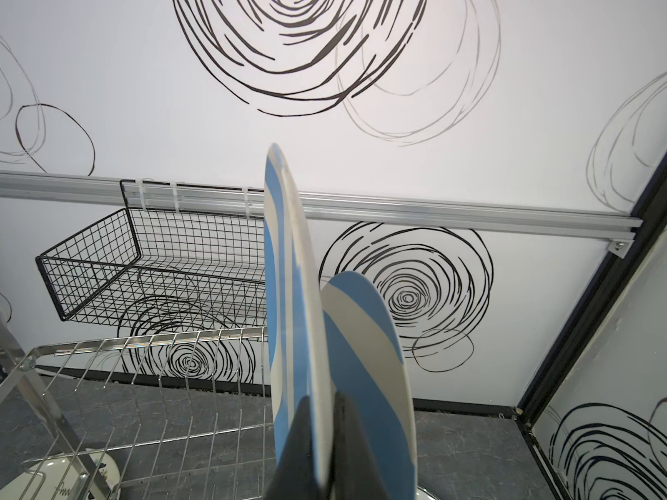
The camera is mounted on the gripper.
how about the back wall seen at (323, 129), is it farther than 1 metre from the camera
Nope.
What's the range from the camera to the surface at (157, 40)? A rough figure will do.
0.36 metres.
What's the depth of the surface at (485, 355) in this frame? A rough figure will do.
0.59 metres.
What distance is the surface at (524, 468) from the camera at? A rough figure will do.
0.52 metres.
